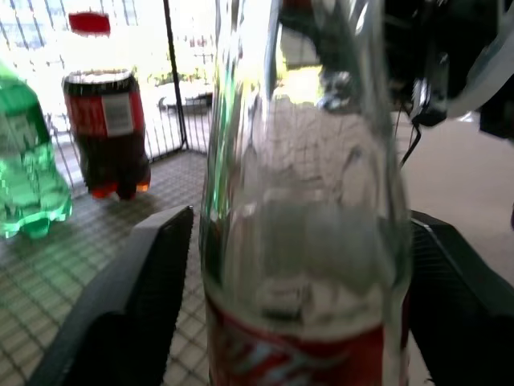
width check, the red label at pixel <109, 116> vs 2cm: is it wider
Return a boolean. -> true
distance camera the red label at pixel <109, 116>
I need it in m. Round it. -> about 0.27m
